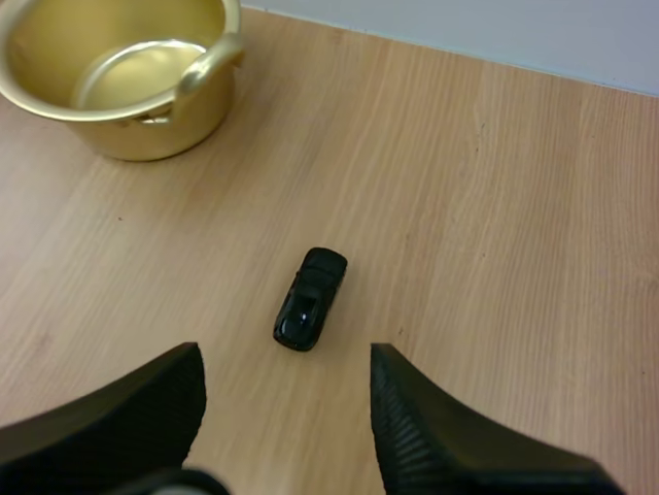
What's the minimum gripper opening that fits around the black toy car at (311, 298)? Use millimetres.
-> 27 mm
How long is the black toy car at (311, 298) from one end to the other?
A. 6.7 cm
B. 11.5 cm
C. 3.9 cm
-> A
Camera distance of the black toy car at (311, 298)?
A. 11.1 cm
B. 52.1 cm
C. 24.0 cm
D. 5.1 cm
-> C
